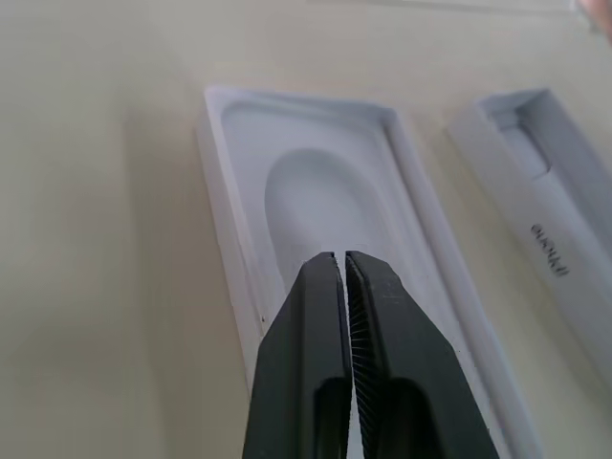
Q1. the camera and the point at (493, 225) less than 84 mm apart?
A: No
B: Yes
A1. A

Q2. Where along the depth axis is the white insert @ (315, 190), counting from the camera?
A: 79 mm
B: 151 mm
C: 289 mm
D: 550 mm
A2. B

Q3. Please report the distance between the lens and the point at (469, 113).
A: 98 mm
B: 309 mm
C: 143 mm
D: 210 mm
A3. D

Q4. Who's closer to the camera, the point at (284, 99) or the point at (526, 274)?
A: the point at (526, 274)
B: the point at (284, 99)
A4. B

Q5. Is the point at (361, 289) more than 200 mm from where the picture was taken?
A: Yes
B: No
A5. B

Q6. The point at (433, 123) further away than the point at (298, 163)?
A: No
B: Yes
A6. B

